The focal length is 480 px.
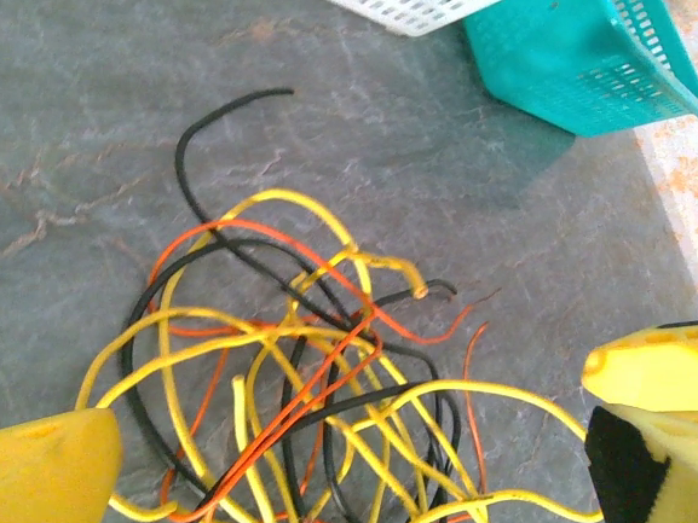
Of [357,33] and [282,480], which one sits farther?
[357,33]

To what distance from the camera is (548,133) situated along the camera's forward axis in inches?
17.64

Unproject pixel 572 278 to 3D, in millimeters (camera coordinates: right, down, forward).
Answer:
(179, 14, 381)

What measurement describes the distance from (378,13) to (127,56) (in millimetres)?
167

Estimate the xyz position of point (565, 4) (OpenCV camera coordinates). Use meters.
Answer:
(0.139, -0.165, 0.301)

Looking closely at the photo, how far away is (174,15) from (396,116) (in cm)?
14.0

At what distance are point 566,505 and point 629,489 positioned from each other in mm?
238

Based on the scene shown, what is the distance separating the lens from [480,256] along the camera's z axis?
1.007 feet

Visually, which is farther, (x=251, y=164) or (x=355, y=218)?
(x=355, y=218)

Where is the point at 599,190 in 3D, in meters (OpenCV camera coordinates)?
(0.256, -0.073, 0.484)

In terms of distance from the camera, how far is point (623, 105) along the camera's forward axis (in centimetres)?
39.7

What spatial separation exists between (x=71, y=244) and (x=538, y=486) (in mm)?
264

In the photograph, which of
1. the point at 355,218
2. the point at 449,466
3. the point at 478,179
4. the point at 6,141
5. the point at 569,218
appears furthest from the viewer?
the point at 569,218

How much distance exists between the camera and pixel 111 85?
18.3 centimetres

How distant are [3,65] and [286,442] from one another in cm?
16.2

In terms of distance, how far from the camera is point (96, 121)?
0.174 meters

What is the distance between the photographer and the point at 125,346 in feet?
0.509

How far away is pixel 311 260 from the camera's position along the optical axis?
0.218 metres

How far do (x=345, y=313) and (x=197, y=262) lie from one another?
69 mm

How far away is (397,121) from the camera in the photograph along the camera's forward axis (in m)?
0.298

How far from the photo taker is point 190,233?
0.603ft

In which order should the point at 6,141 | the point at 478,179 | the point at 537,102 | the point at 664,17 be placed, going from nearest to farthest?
1. the point at 6,141
2. the point at 478,179
3. the point at 537,102
4. the point at 664,17

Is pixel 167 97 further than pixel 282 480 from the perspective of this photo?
Yes
